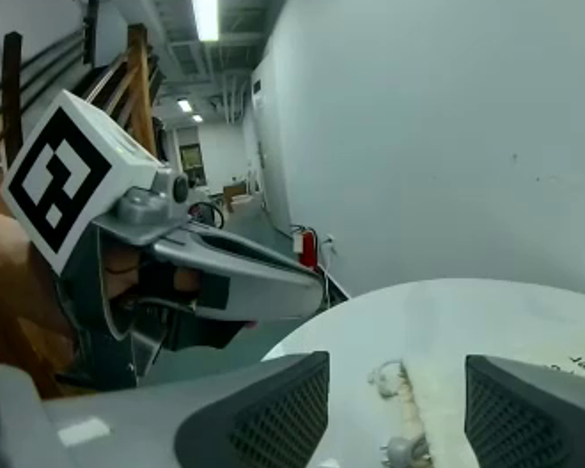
[request] Straight-line distance, the point at (x=390, y=119) to the point at (x=573, y=284) (mm)? No need to be exact. Use a full sentence.
[reply] The point at (x=573, y=284) lies at a distance from the point at (x=390, y=119) of about 696 mm.
[request] Who's farther from the camera here, the point at (x=208, y=45) or the point at (x=296, y=0)? Use a full sentence.
[reply] Between the point at (x=208, y=45) and the point at (x=296, y=0), the object deeper in the scene is the point at (x=208, y=45).
[request] Estimate the camera's range to the point at (x=348, y=114). Give it in mm. No need to be exact. Use a full sentence.
[reply] The photo places the point at (x=348, y=114) at a depth of 1068 mm.
[request] What's the depth of the point at (x=390, y=119) in this frame (mm)? No need to be exact. Use a full sentence.
[reply] The distance from the camera to the point at (x=390, y=119) is 773 mm.
[request] What's the depth to the point at (x=573, y=284) (mm)? No need to be exact. Use a full sentence.
[reply] The point at (x=573, y=284) appears at a camera distance of 290 mm.
